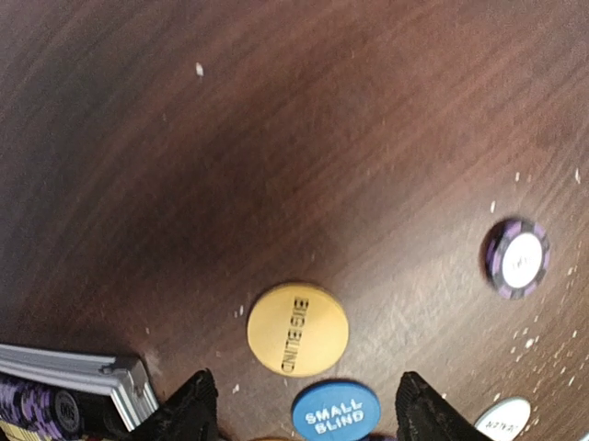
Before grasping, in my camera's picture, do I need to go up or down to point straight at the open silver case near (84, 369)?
down
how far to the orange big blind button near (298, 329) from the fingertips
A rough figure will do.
0.05 m
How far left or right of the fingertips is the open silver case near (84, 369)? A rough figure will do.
left by 0.12 m
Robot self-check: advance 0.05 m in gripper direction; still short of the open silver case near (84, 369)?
no
